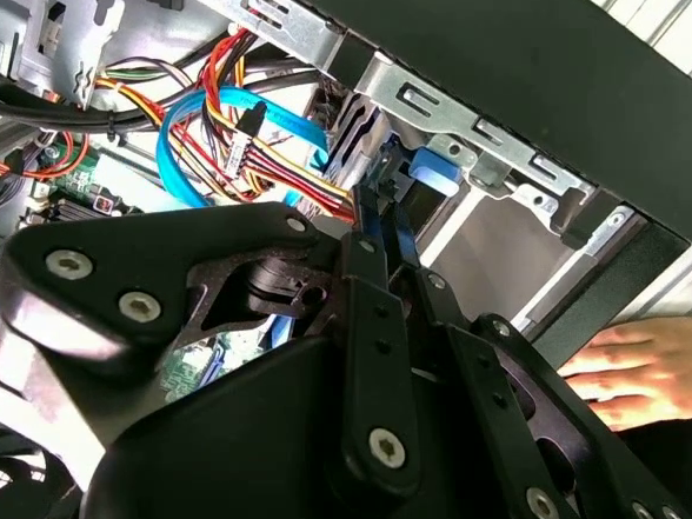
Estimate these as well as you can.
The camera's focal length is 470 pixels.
Camera distance of the spot at (508,171)?
16.3cm, roughly.

Roughly how much farther back than the spot at (585,147) is the spot at (47,160)?
My estimate is 15.5cm.

What's the spatial distance between the spot at (585,147) and the spot at (47,160)?
My estimate is 30.5cm.

How far into the scene is the spot at (330,306), counting from the camera?
The camera is 10.1cm from the spot at (330,306).

How far does the camera sit from the spot at (496,73)?
It's 12.5cm away.

which one closer to camera, the spot at (673,259) or the spot at (55,407)?
The spot at (55,407) is closer.

If you stretched a string from the spot at (330,306) straight to the spot at (55,407), how long would it be?
I get 5.3cm.

